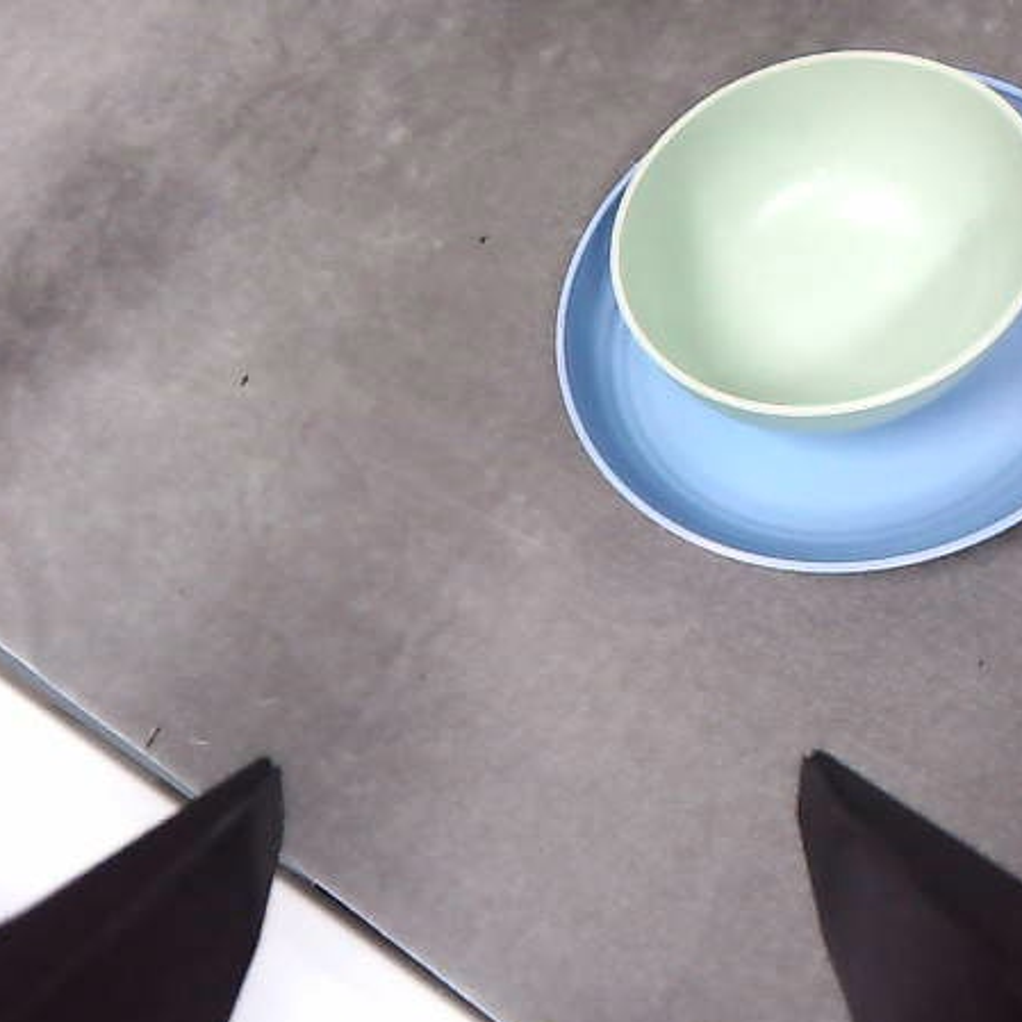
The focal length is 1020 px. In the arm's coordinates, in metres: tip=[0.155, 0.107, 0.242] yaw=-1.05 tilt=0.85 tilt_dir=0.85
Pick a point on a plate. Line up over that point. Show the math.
Plate: at (863, 490)
Spot straight below the gripper: (784, 924)
Error right in the picture: about 0.040 m
Error up in the picture: about 0.138 m
Picture right, in the arm's axes = (cos(yaw), sin(yaw)) = (cos(-1.05), sin(-1.05)) = (0.498, -0.867)
Picture up, in the arm's axes = (-sin(yaw), cos(yaw)) = (0.867, 0.498)
Move = error right * picture right + error up * picture up = 0.040 * (0.498, -0.867) + 0.138 * (0.867, 0.498) = (0.140, 0.034) m
Target = tip + move = (0.155, 0.107) + (0.140, 0.034) = (0.295, 0.141) m
Distance to move = sqrt(0.140^2 + 0.034^2) = 0.144 m
Already lined up (within 0.02 m)? 0.144 >= 0.02, so no
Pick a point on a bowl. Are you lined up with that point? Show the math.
Bowl: at (827, 228)
Spot straight below the gripper: (784, 924)
Error right in the picture: about 0.039 m
Error up in the picture: about 0.244 m
Picture right, in the arm's axes = (cos(yaw), sin(yaw)) = (cos(-1.05), sin(-1.05)) = (0.498, -0.867)
Picture up, in the arm's axes = (-sin(yaw), cos(yaw)) = (0.867, 0.498)
Move = error right * picture right + error up * picture up = 0.039 * (0.498, -0.867) + 0.244 * (0.867, 0.498) = (0.231, 0.088) m
Target = tip + move = (0.155, 0.107) + (0.231, 0.088) = (0.386, 0.195) m
Distance to move = sqrt(0.231^2 + 0.088^2) = 0.247 m
Lined up (within 0.02 m)? 0.247 >= 0.02, so no
